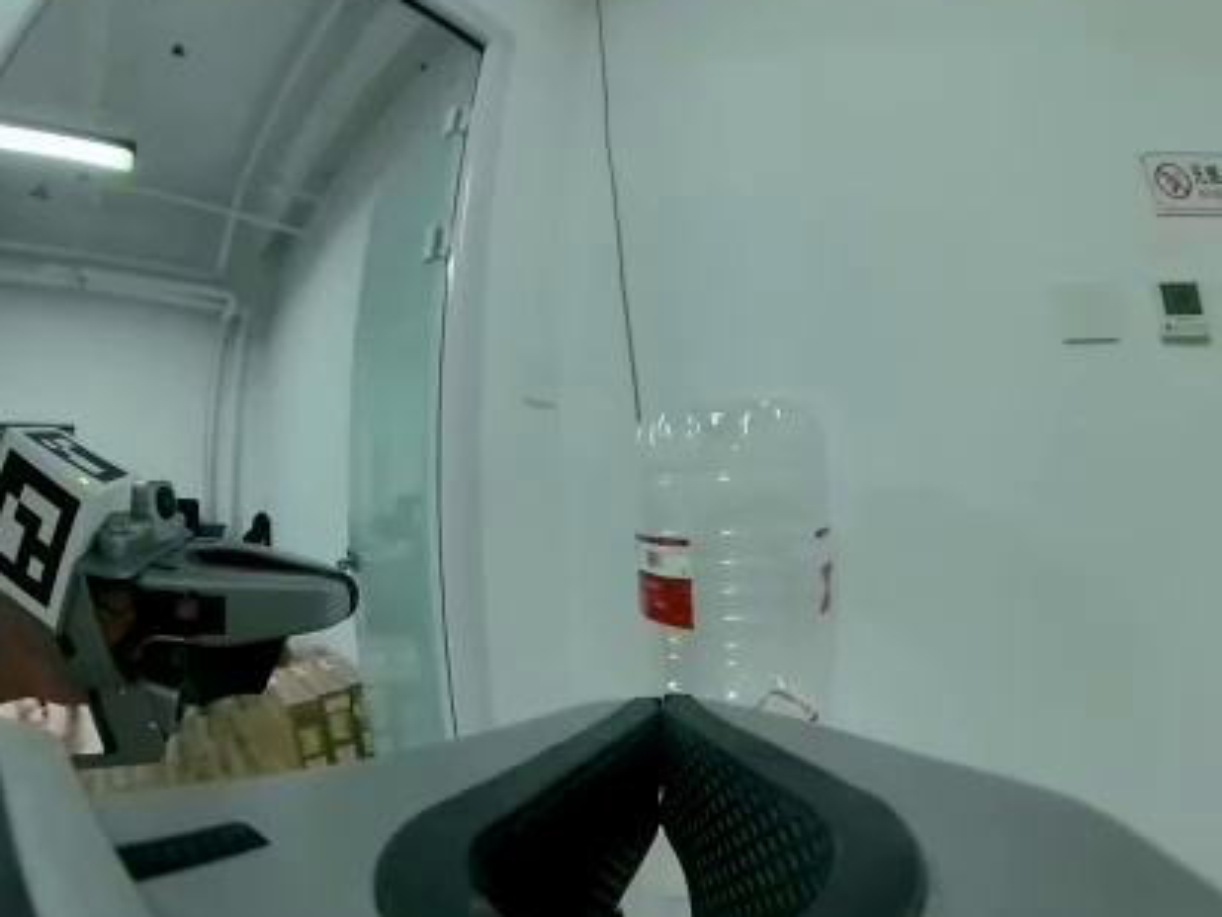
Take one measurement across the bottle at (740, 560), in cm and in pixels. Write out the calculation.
Real size ≈ 22.2 cm
Opposite edges: (639, 560), (831, 560)
Size in pixels = 831 - 639 = 192 px
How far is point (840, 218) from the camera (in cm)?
67.5
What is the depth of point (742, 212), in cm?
76.9
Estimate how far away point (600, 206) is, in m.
0.946
